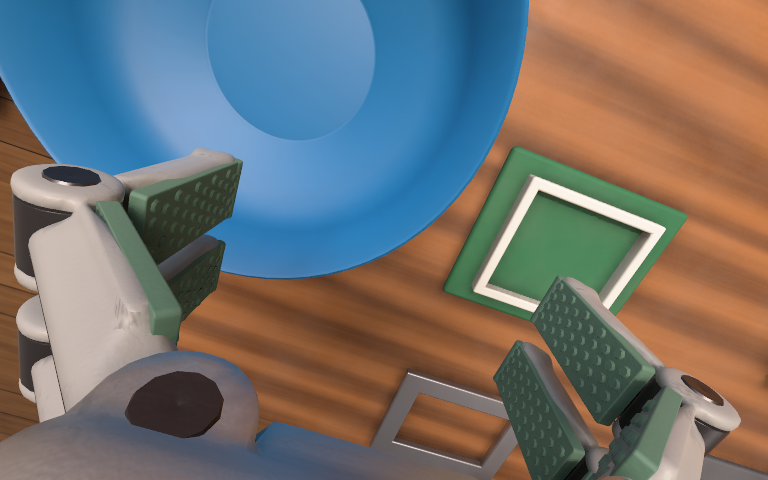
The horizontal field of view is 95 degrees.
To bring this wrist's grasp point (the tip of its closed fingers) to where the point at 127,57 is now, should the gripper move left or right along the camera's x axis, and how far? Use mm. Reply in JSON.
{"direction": "left", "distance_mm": 160}

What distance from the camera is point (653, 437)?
60 millimetres

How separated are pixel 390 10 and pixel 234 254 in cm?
18.1

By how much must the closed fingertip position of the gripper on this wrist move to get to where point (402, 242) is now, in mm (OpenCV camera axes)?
(11, -13, 76)

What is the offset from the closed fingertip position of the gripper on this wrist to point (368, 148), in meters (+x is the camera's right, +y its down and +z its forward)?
(-0.010, -0.079, 0.120)

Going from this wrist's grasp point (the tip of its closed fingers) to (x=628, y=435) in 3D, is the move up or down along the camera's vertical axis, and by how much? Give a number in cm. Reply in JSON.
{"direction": "down", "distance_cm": 2.1}

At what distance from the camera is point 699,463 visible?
0.220 ft

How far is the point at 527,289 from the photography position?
0.297 metres

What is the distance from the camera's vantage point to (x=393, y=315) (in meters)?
0.319

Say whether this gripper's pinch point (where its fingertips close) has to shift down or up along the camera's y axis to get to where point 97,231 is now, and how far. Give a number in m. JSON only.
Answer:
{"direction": "up", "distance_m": 0.016}

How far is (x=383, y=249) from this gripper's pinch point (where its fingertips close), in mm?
80

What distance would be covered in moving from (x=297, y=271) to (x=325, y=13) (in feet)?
0.541

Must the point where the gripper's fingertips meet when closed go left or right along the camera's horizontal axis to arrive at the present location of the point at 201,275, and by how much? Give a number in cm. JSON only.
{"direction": "left", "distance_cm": 5.8}

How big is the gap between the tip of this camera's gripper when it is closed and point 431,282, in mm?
184

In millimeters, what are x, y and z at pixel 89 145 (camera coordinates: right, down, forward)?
(-171, -55, 206)

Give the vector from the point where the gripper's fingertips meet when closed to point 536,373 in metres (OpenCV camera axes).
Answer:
(0.052, 0.030, -0.008)

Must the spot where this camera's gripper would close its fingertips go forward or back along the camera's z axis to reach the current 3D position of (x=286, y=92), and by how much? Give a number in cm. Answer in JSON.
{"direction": "forward", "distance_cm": 11.7}

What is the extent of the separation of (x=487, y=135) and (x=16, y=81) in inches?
9.54

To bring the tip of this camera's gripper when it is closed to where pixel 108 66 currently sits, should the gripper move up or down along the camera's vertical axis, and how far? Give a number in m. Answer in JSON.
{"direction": "up", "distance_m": 0.121}

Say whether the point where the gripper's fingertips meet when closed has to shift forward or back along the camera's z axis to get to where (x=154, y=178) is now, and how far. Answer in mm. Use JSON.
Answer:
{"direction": "back", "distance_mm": 49}
